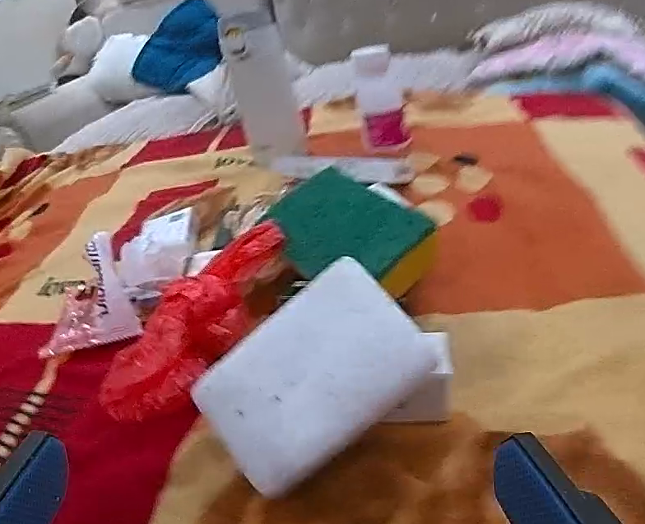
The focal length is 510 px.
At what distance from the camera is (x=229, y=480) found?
8.20 inches

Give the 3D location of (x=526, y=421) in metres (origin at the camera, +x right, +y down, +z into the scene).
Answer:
(0.091, 0.068, 0.203)

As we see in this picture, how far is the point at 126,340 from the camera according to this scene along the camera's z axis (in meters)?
0.318

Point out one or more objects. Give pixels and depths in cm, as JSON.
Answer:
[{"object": "white sponge", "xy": [319, 377], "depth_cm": 19.0}]

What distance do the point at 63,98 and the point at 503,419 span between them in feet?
6.700

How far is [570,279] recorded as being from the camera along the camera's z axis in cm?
27.8

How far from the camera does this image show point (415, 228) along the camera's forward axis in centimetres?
26.4

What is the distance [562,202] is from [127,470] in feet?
1.119

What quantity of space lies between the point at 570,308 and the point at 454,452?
11.3cm

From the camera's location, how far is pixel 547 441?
0.192m

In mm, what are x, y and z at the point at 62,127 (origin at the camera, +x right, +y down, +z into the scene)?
(-981, -535, 1722)

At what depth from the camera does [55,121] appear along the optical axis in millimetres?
1697

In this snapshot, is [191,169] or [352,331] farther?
[191,169]

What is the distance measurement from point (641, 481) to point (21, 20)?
7.860 ft

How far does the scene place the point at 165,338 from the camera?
24.4 centimetres

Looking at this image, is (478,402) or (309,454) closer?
(309,454)

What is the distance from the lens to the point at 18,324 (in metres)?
0.375

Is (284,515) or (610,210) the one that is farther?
(610,210)
